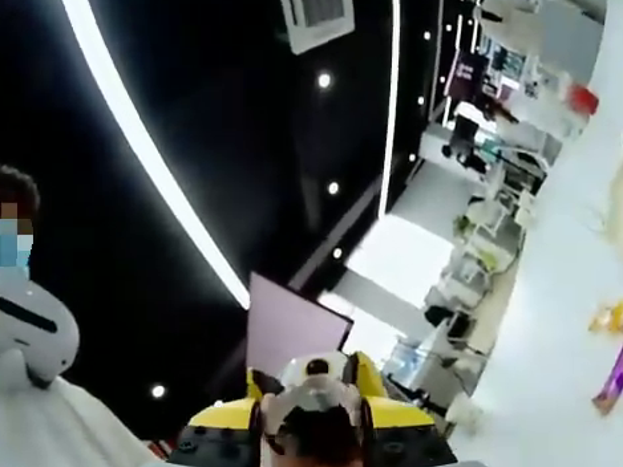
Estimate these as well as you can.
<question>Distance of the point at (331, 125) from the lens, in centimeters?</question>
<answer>343.8 centimeters.</answer>
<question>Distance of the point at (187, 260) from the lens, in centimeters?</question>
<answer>271.9 centimeters.</answer>
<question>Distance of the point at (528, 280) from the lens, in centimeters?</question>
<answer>64.7 centimeters.</answer>
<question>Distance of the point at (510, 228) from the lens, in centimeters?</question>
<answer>317.7 centimeters.</answer>
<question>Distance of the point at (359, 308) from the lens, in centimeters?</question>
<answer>498.0 centimeters.</answer>
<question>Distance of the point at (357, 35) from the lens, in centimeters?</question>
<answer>291.4 centimeters.</answer>
